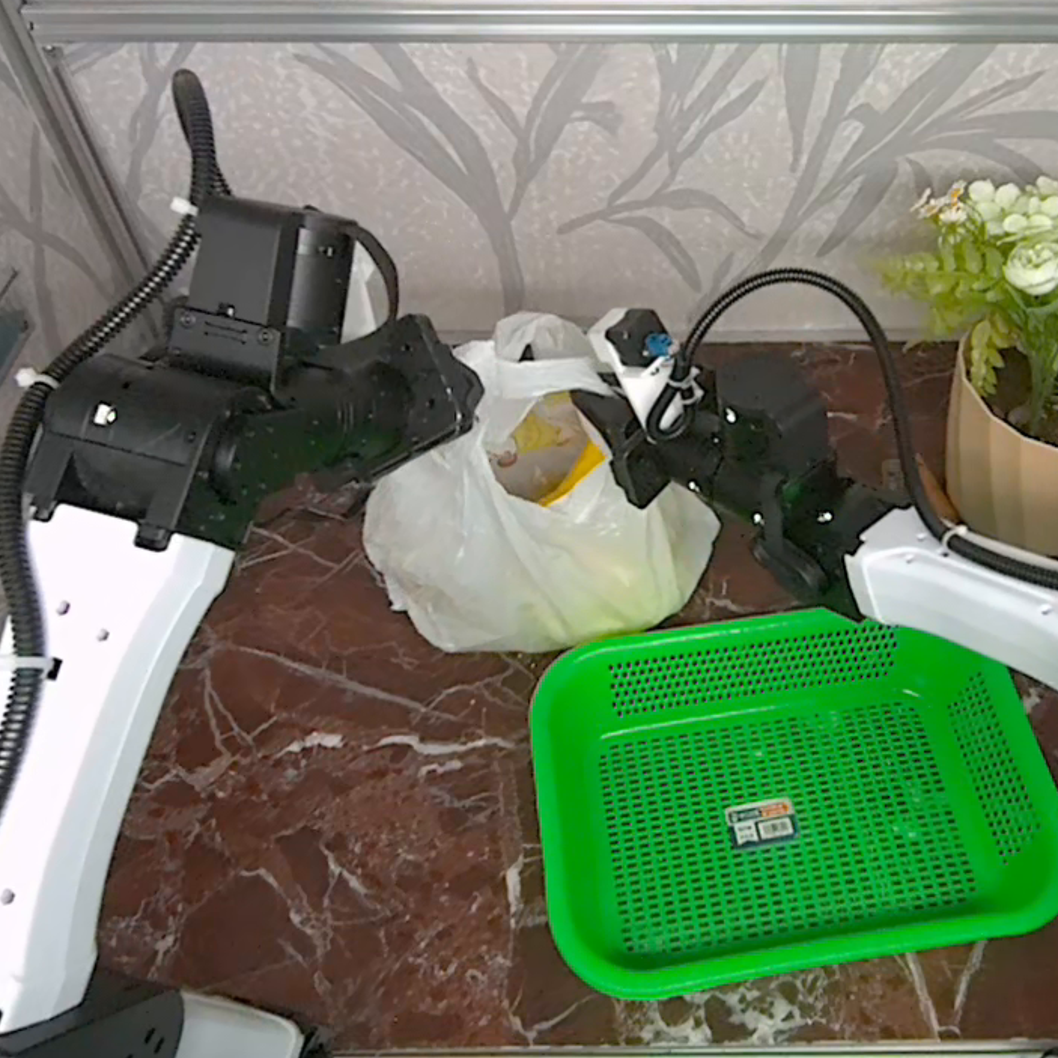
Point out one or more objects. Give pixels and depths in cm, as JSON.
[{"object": "artificial white flower plant", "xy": [1043, 285], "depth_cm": 85.7}]
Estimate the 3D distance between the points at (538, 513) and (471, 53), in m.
0.447
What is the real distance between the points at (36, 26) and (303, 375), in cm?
65.2
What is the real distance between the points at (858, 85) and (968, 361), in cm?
28.6
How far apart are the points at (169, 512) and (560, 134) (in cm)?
74.3
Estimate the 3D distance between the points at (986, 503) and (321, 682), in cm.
61.1
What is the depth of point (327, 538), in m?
1.068
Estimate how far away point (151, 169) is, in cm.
109.4
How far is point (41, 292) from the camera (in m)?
1.031
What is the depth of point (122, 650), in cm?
40.7
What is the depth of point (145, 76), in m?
1.013
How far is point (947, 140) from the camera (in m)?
1.085
